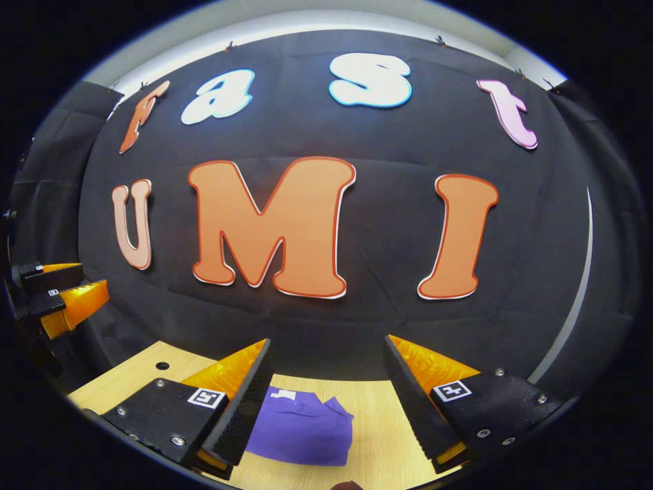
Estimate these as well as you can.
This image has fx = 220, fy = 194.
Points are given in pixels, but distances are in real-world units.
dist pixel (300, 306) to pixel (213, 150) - 43.5 cm
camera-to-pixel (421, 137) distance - 34.6 cm
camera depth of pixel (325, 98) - 34.8 cm
